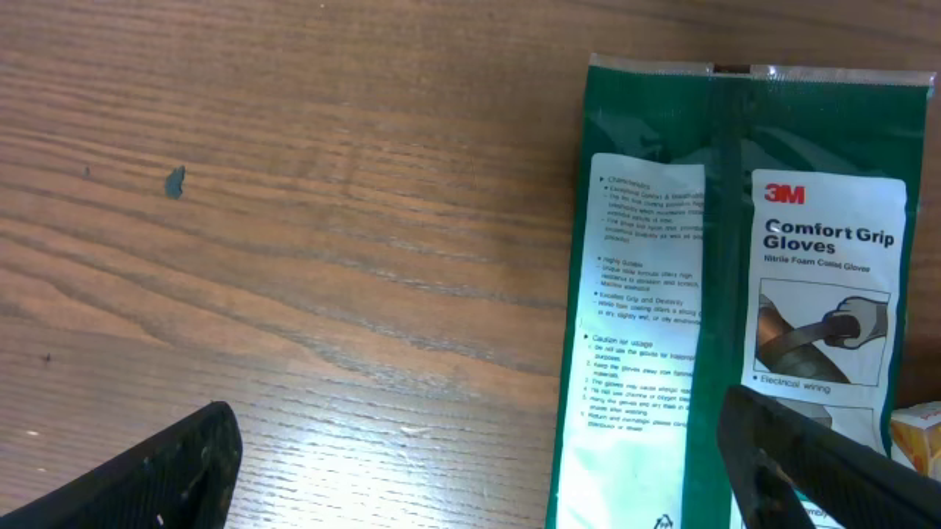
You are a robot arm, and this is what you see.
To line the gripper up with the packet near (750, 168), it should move 5 inches right and 1 inch up.
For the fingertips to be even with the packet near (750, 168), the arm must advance 5 inches.
